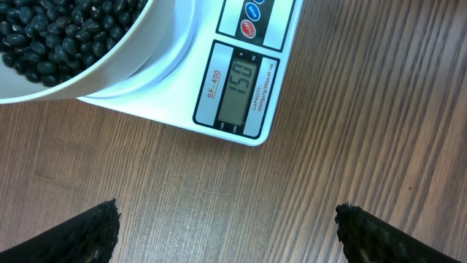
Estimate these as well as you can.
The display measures 20 mm across.
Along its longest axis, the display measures 51 mm.
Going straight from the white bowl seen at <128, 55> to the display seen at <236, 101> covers 90 mm.
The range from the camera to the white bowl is 118 mm.
